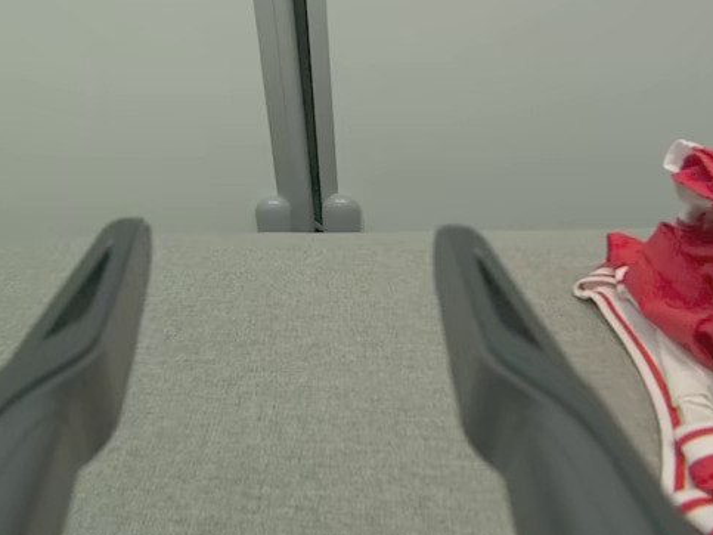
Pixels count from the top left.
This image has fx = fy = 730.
Let me know the depth of the spot at pixel 545,209.
Options: 148.8 cm | 74.2 cm
74.2 cm
Determine the distance from the spot at pixel 595,337 to the spot at pixel 384,308.
Options: 7.2 cm | 14.2 cm | 10.1 cm
10.1 cm
Let me check the distance from the spot at pixel 284,525 to the spot at pixel 386,141.
Options: 50.2 cm | 94.7 cm
50.2 cm
How far does the camera sit from the spot at pixel 284,525?
Options: 42.2 cm | 10.6 cm | 26.6 cm | 16.8 cm
26.6 cm
What distance separates the spot at pixel 278,113 from the spot at pixel 545,209?
Options: 62.1 cm | 28.3 cm
28.3 cm
depth of the spot at pixel 278,113
Options: 70.9 cm | 30.4 cm | 108.3 cm | 46.4 cm
70.9 cm
Which is the far one, the spot at pixel 306,220 or the spot at pixel 384,308?
Options: the spot at pixel 384,308 | the spot at pixel 306,220
the spot at pixel 306,220
